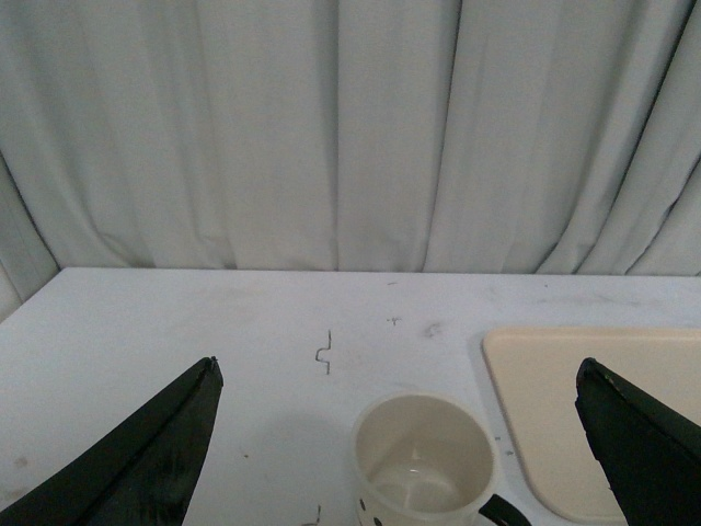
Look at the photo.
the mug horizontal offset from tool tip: 0.050 meters right
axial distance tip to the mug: 0.146 meters
